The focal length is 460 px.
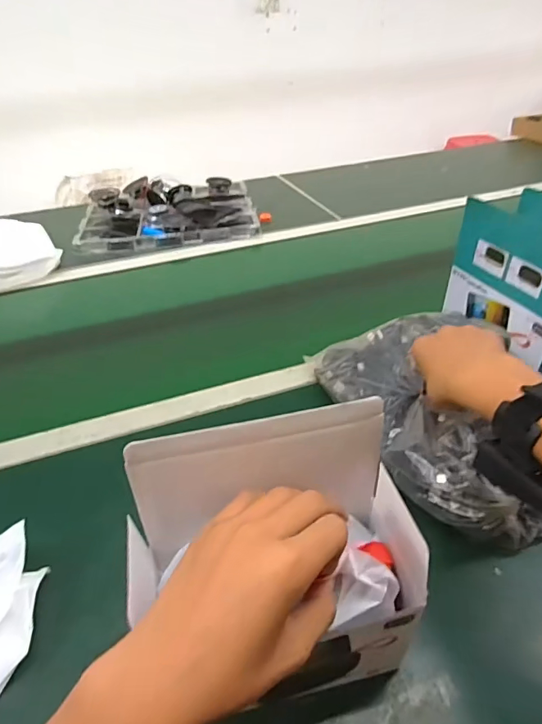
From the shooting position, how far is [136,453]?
0.275 m

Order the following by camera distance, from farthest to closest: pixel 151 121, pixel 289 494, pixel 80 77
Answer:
pixel 151 121, pixel 80 77, pixel 289 494

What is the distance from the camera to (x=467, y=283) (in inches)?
24.81

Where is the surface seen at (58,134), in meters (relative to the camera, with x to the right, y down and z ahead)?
(-1.025, -1.092, 2.229)

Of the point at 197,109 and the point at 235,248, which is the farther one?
the point at 197,109

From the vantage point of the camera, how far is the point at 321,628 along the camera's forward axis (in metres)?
0.259

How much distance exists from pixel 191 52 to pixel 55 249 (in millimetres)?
1932

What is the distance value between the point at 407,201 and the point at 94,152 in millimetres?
1727

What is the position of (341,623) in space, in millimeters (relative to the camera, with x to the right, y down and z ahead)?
(43, 162, 283)

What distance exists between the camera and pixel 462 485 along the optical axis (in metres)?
0.408

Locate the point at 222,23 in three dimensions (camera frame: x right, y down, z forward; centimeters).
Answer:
(-24.0, -165.2, 229.4)

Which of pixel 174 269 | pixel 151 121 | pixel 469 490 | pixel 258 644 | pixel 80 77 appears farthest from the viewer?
pixel 151 121

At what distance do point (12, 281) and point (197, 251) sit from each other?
14.34 inches

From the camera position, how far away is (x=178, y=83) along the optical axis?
243.4 cm

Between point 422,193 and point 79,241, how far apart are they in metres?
1.036

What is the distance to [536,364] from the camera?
560 mm

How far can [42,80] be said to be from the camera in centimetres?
202.8

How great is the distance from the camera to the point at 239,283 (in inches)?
41.26

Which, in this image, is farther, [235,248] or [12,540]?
[235,248]

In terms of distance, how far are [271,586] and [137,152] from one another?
273.1cm

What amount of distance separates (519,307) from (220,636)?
0.514 m

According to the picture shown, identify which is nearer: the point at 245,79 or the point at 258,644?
the point at 258,644

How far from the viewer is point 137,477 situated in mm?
283
